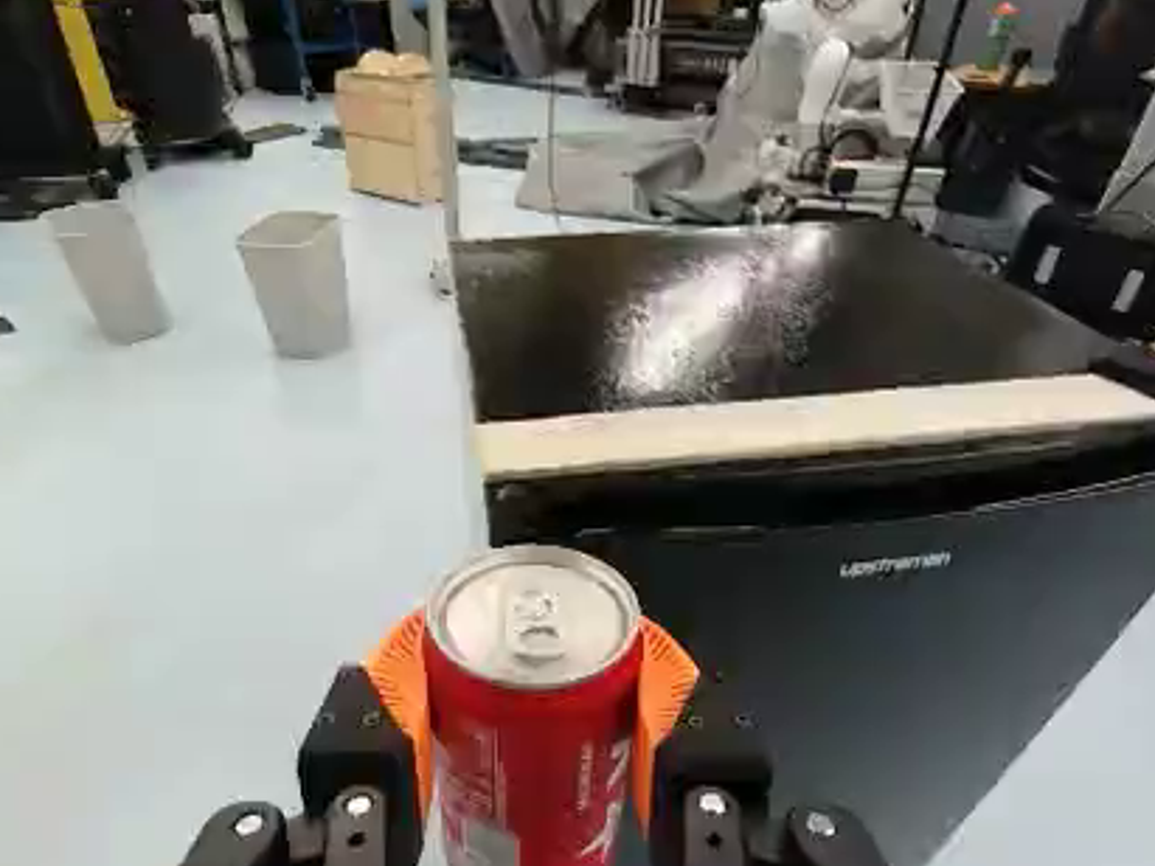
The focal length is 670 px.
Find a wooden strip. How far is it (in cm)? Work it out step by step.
Location: (810, 425)
Edges: (479, 452), (1149, 399)
Apparent span = √((1149 − 479)² + (452 − 399)²) = 672 px
Actual span ≈ 42.4 cm
Distance from the camera = focal length × actual span / apparent span = 670 × 42.4 / 672 = 42.3 cm
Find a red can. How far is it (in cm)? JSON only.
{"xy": [535, 622], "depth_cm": 17.4}
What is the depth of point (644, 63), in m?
5.002
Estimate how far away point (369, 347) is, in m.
2.268
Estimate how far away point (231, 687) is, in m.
1.204
